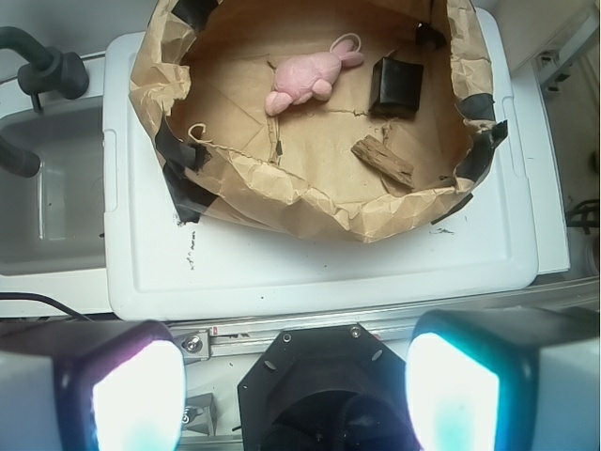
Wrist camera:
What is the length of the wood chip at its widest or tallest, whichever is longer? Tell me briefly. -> Estimated 6.4 centimeters.
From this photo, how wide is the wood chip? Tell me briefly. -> Maybe 2.2 centimeters.
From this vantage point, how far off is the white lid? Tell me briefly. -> 29.7 centimeters from the camera.
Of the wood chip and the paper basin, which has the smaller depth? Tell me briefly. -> the paper basin
